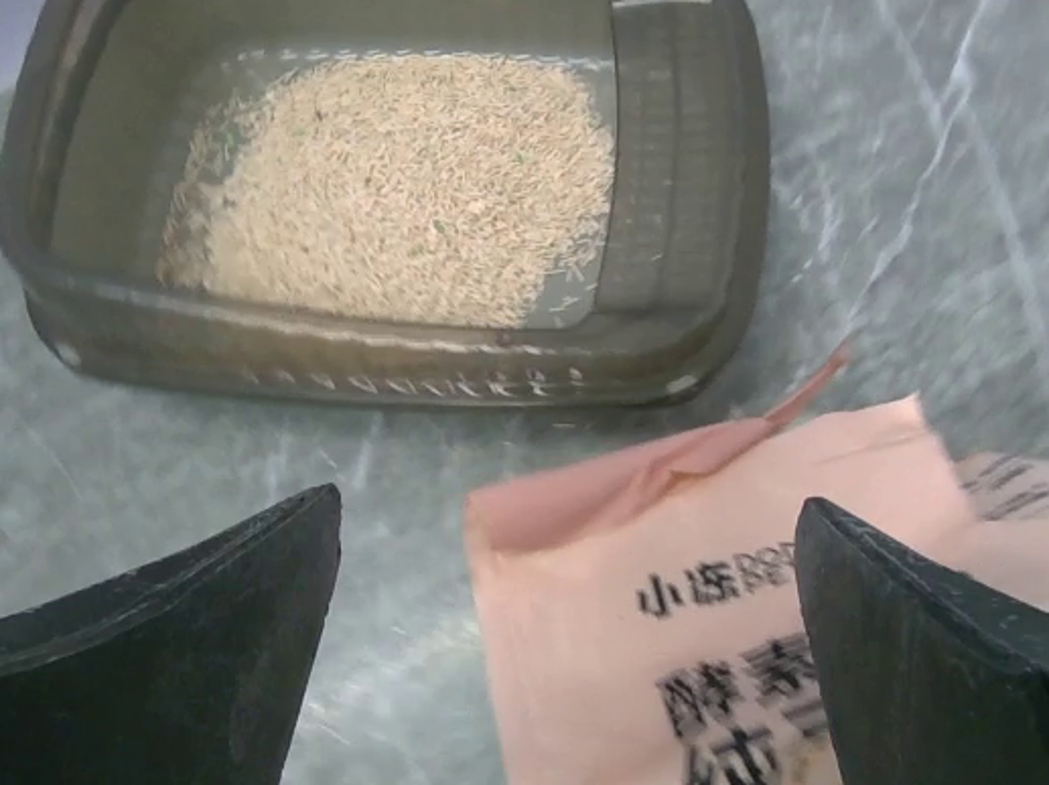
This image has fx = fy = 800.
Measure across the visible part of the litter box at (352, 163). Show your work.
Real size ≈ 34.4 cm
Endpoints: (3, 158), (768, 169)
Size in the image = √((768 − 3)² + (169 − 158)²) = 765 px
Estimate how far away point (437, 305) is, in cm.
42.8
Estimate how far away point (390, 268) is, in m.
0.429
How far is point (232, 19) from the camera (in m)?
0.463
